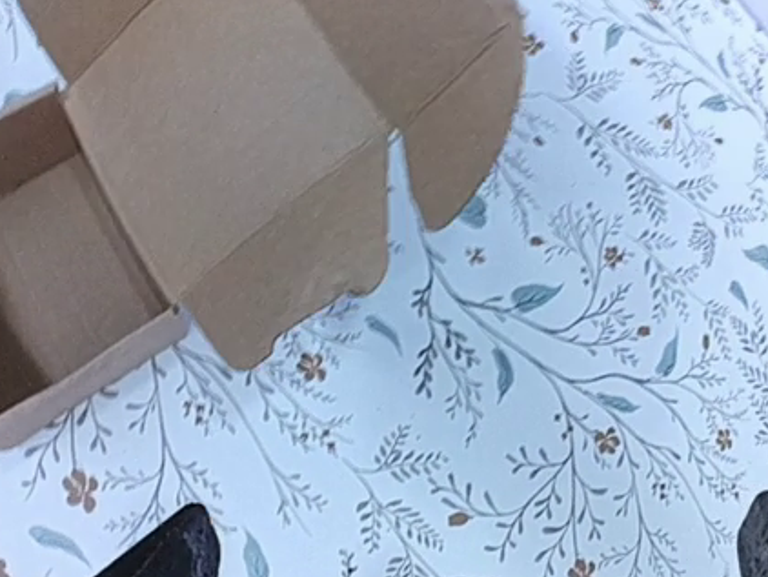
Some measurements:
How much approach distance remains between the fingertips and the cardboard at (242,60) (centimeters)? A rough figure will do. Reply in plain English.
The along-axis distance from the fingertips to the cardboard at (242,60) works out to 14 cm.
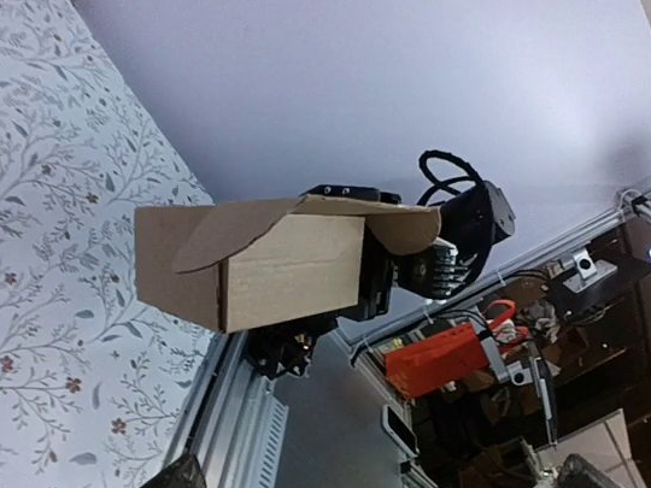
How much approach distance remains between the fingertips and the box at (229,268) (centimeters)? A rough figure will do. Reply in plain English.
The along-axis distance from the fingertips to the box at (229,268) works out to 9 cm.
